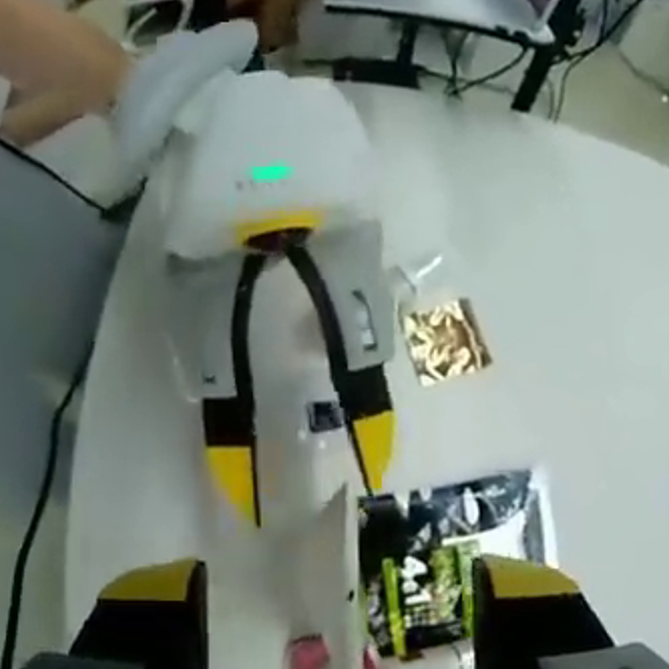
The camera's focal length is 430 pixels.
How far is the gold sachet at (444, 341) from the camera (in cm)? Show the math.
Real size ≈ 5.9 cm
Opposite edges: (434, 308), (456, 377)
Size in the image = √((456 - 434)² + (377 - 308)²) = 72 px
Depth = focal length × real size / size in the image = 430 × 5.9 / 72 = 35.2 cm
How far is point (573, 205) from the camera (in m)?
0.406
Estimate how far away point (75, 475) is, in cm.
27.1
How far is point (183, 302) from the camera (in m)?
0.168
